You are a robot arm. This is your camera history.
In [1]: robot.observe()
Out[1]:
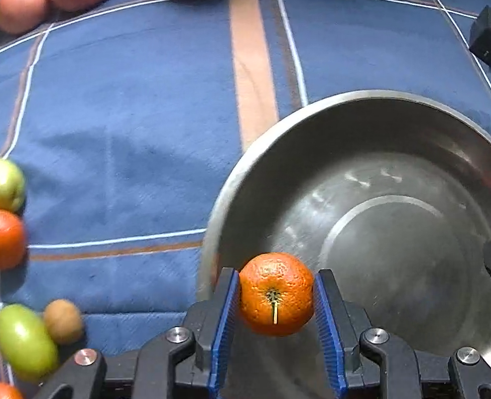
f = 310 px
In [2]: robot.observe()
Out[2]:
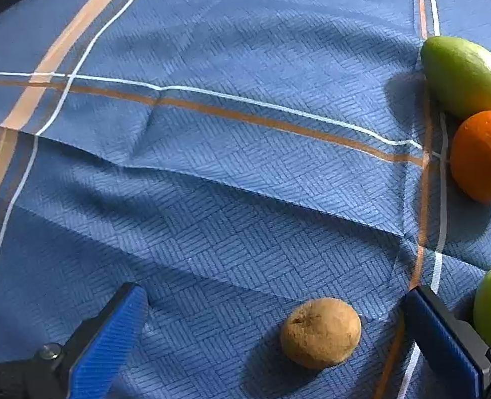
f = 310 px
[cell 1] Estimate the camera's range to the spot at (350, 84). 20.3 cm.
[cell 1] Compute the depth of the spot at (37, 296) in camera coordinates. 16.4 cm.
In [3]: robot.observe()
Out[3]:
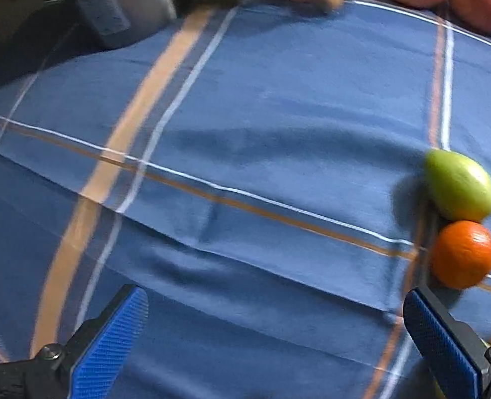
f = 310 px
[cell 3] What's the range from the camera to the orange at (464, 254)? 12.6 cm.
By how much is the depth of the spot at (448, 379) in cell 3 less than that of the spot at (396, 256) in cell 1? 10.7 cm.
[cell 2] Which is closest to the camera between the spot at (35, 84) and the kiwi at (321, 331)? The kiwi at (321, 331).
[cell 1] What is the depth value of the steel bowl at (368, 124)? 17.7 cm.
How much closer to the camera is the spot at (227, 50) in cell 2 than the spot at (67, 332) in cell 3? 4.1 cm.
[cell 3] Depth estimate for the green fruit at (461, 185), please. 13.9 cm.
